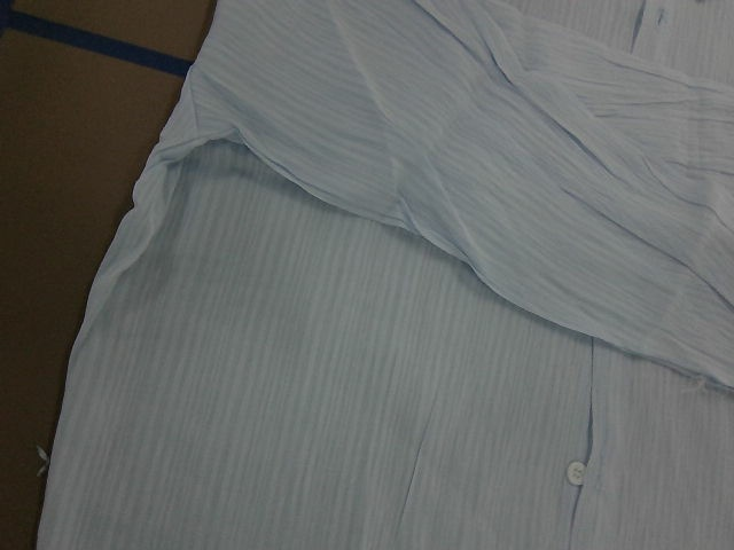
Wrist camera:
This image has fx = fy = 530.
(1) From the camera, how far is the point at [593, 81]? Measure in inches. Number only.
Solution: 13.3
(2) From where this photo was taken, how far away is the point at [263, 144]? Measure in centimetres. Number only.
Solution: 28.2
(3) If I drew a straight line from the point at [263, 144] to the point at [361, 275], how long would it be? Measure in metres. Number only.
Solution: 0.086
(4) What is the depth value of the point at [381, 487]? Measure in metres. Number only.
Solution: 0.268
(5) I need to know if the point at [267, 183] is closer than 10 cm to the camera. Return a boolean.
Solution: False
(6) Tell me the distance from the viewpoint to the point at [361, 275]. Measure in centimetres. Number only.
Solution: 28.4
